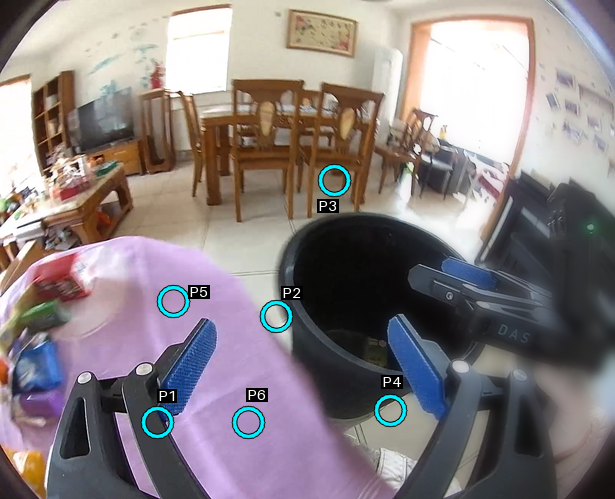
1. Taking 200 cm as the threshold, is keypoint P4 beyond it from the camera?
No
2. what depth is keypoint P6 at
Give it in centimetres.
13.7 cm
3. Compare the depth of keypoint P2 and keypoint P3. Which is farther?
Keypoint P3
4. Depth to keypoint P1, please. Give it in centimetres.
4.4 cm
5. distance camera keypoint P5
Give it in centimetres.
21.3 cm
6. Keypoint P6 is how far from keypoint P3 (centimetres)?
254.3 cm
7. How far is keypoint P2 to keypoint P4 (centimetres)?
65.9 cm
